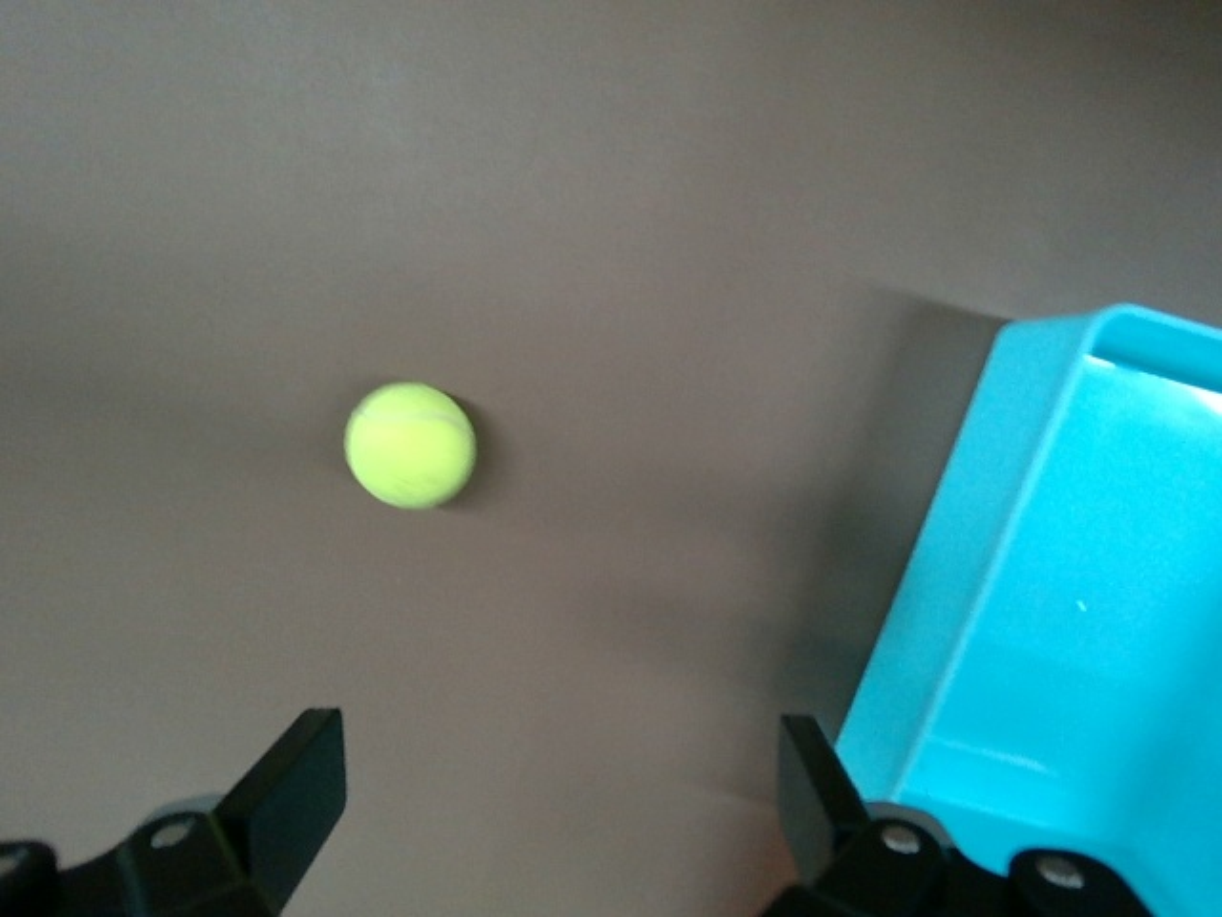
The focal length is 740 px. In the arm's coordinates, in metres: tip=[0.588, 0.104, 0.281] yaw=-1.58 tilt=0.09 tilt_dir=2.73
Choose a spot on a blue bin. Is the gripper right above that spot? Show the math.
Blue bin: pixel (1037, 705)
Spot straight below the gripper: (609, 465)
Offset right in the picture ≈ 0.278 m
Offset up in the picture ≈ -0.164 m
Picture right, in the arm's axes = (cos(yaw), sin(yaw)) = (cos(-1.58), sin(-1.58)) = (-0.009, -1.000)
Picture up, in the arm's axes = (-sin(yaw), cos(yaw)) = (1.000, -0.009)
Move = offset right · picture right + offset up · picture up = 0.278 · (-0.009, -1.000) + (-0.164) · (1.000, -0.009) = (-0.167, -0.277) m
Target = tip + move = (0.588, 0.104) + (-0.167, -0.277) = (0.421, -0.173) m
Length of the move = √((-0.167)² + (-0.277)²) = 0.323 m
Lined up (within 0.02 m)? 0.323 ≥ 0.02, so no
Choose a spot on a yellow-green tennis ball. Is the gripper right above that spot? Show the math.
Yellow-green tennis ball: pixel (409, 440)
Spot straight below the gripper: (609, 465)
Offset right in the picture ≈ -0.106 m
Offset up in the picture ≈ 0.025 m
Picture right, in the arm's axes = (cos(yaw), sin(yaw)) = (cos(-1.58), sin(-1.58)) = (-0.009, -1.000)
Picture up, in the arm's axes = (-sin(yaw), cos(yaw)) = (1.000, -0.009)
Move = offset right · picture right + offset up · picture up = -0.106 · (-0.009, -1.000) + 0.025 · (1.000, -0.009) = (0.026, 0.106) m
Target = tip + move = (0.588, 0.104) + (0.026, 0.106) = (0.614, 0.210) m
Length of the move = √(0.026² + 0.106²) = 0.109 m
Lined up (within 0.02 m)? 0.109 ≥ 0.02, so no
